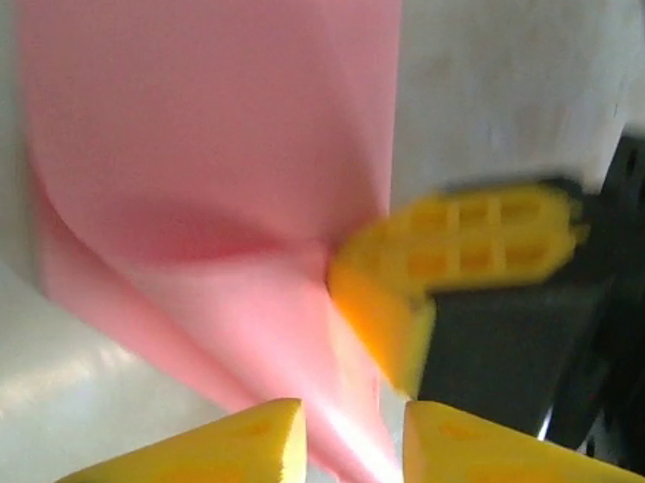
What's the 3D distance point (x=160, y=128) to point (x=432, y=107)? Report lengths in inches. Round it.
4 inches.
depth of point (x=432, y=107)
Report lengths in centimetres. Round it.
18 centimetres.
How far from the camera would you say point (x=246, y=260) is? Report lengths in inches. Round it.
6 inches.
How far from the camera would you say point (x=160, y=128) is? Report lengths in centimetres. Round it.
12 centimetres.
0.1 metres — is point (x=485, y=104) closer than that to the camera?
No.
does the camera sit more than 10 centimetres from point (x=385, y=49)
Yes.
